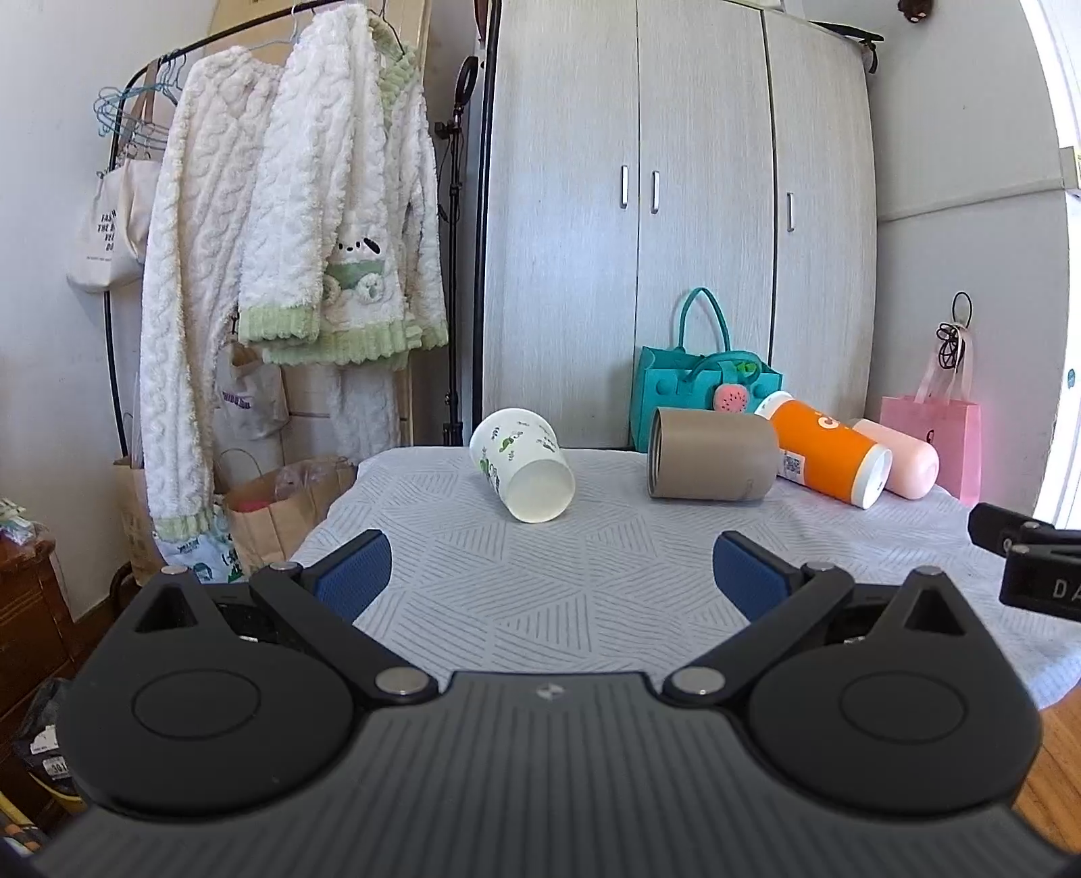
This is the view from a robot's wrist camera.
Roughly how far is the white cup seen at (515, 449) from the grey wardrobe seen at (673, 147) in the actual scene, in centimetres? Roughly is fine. roughly 95 centimetres
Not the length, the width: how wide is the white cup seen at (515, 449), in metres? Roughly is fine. roughly 0.06 metres
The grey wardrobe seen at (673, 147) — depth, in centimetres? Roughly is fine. roughly 99 centimetres
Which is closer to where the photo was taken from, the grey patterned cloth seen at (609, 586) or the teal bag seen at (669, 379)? the grey patterned cloth
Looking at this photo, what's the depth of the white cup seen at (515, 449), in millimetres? roughly 355 millimetres
